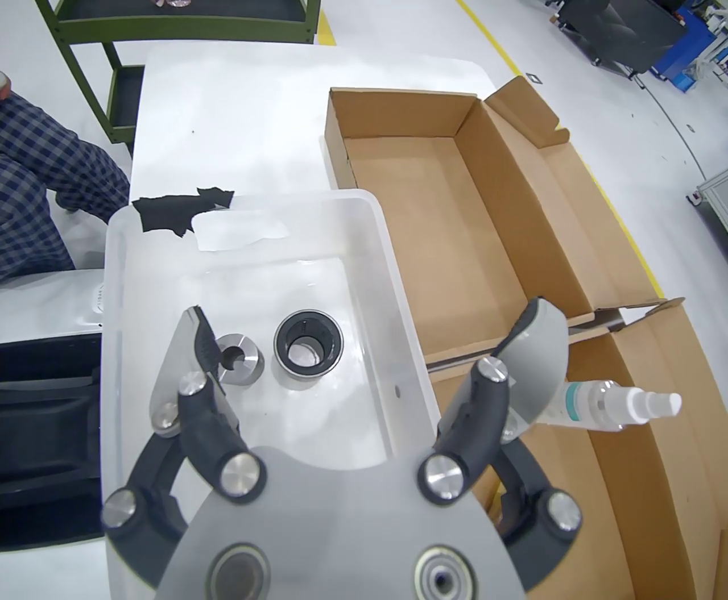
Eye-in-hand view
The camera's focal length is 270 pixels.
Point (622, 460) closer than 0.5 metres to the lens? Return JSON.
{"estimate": true}
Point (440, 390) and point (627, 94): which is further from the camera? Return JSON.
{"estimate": "point (627, 94)"}
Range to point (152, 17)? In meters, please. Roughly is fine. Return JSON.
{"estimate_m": 0.60}
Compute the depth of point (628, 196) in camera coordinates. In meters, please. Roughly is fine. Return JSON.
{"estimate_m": 1.58}
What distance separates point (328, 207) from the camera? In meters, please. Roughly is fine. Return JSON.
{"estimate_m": 0.23}
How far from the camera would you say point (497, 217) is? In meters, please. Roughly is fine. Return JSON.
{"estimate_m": 0.36}
